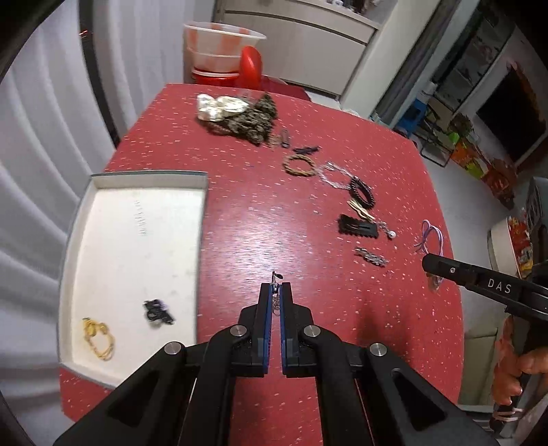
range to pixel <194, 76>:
34.6 inches
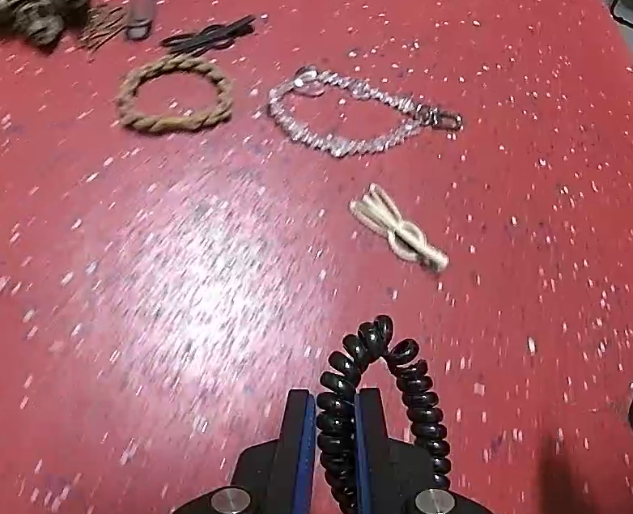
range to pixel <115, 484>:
6.8 inches
